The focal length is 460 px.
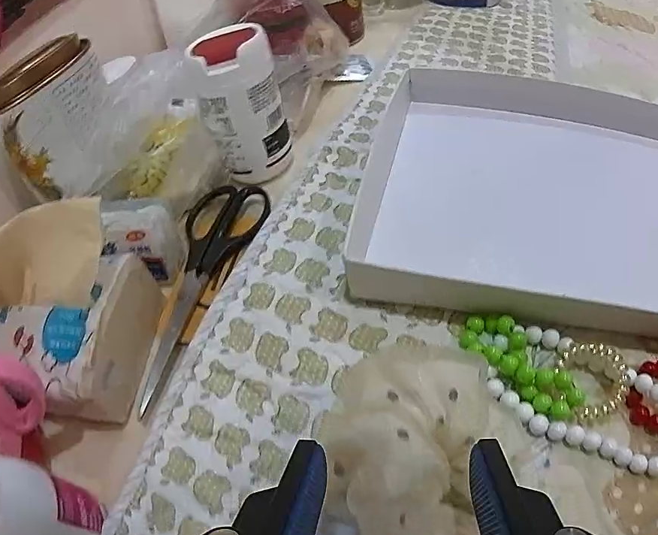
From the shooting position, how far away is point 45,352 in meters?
0.217

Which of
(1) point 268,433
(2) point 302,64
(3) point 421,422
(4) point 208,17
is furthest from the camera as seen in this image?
(2) point 302,64

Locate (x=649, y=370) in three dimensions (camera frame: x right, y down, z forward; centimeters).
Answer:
(16.2, 4.8, 19.0)

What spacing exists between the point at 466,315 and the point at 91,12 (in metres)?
0.382

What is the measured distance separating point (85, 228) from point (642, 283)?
0.312 metres

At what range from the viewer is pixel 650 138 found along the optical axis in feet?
1.019

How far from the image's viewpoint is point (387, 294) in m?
0.239

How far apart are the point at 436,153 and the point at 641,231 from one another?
0.501 feet

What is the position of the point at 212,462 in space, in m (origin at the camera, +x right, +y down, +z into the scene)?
(-0.059, 0.093, 0.207)

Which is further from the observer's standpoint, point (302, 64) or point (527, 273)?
point (302, 64)

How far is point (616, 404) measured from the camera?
182 millimetres

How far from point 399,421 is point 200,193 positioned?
237mm

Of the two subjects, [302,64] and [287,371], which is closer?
[287,371]

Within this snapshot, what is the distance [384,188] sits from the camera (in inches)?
11.90

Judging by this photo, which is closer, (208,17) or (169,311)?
(169,311)

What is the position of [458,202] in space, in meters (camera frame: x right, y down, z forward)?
(0.081, -0.043, 0.286)

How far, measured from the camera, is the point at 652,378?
19.3 centimetres

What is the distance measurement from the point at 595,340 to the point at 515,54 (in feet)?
1.115

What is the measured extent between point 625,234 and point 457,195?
4.44 inches

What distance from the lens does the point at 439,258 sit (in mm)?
260

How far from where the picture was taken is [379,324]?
0.241 meters

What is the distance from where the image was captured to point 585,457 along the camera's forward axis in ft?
0.580

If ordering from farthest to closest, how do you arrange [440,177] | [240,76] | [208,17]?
[208,17]
[440,177]
[240,76]
